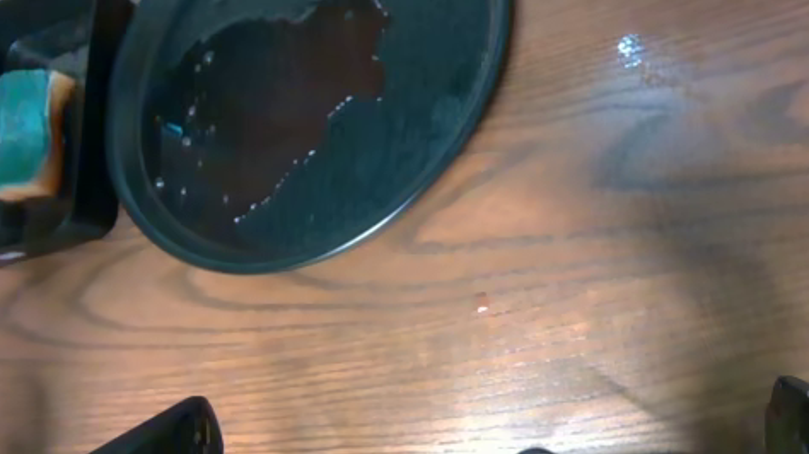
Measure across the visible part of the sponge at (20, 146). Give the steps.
True span ≈ 12.0 cm
Endpoints: (12, 200), (33, 70)
Span in pixels = √((33 - 12)² + (200 - 70)²) = 132 px
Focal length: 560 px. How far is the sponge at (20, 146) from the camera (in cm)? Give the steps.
Depth = focal length × true span / span in pixels = 560 × 12.0 / 132 = 50.9 cm
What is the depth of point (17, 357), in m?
0.460
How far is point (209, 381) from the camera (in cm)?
39.2
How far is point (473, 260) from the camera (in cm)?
35.0
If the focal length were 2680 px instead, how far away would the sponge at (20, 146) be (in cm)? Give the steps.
Depth = focal length × true span / span in pixels = 2680 × 12.0 / 132 = 243.6 cm
